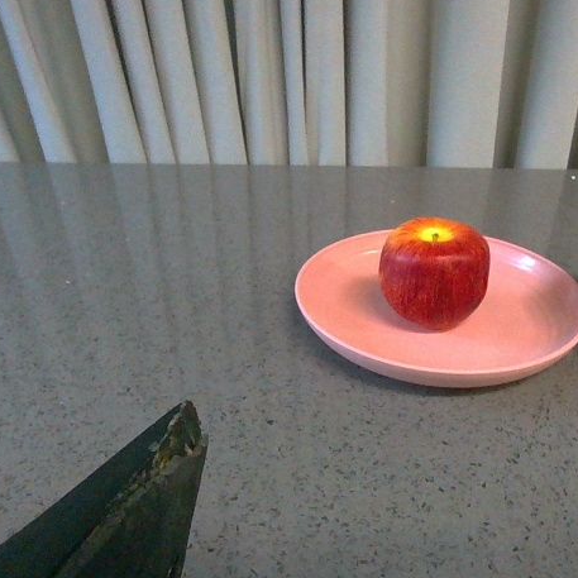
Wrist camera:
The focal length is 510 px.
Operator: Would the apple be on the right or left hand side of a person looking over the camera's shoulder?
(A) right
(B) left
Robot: A
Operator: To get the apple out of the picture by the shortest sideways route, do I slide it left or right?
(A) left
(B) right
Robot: B
